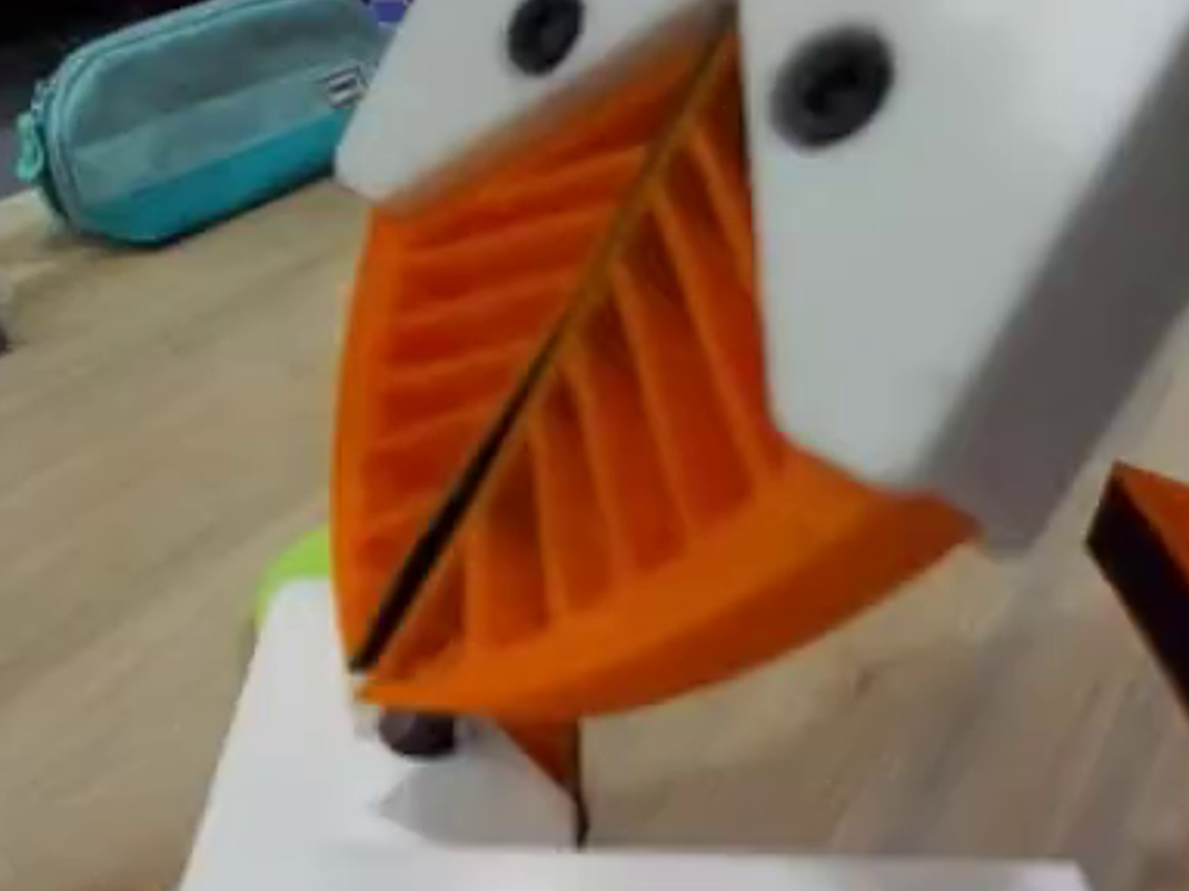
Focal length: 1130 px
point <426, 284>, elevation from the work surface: 9.0 in
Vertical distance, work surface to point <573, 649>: 8.6 in
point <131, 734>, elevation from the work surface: 0.0 in
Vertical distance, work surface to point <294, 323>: 0.0 in
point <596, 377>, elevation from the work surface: 9.1 in
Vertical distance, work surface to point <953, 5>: 10.5 in
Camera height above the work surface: 11.4 in
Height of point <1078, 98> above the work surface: 10.4 in
